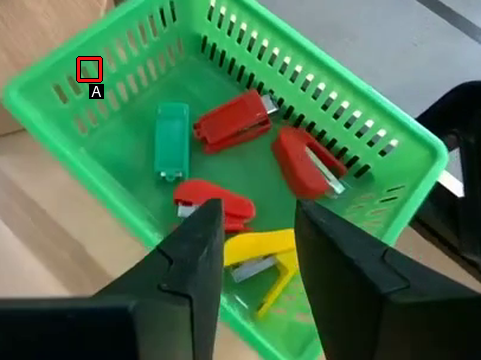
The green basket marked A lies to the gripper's left.
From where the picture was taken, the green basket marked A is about 17.2 cm away.
